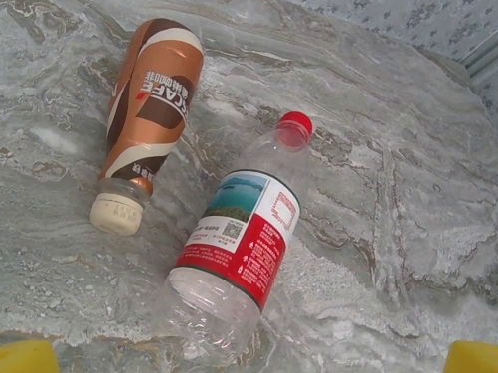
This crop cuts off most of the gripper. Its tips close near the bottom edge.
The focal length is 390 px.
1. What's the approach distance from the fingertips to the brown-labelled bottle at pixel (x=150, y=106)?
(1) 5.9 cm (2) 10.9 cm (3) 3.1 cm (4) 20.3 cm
4
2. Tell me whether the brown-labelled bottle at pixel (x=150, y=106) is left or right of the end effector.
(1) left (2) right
1
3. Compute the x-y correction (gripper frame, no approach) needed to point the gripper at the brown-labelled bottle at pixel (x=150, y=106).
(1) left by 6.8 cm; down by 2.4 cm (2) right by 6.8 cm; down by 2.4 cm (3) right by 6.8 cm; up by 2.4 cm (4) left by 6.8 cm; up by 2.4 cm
4
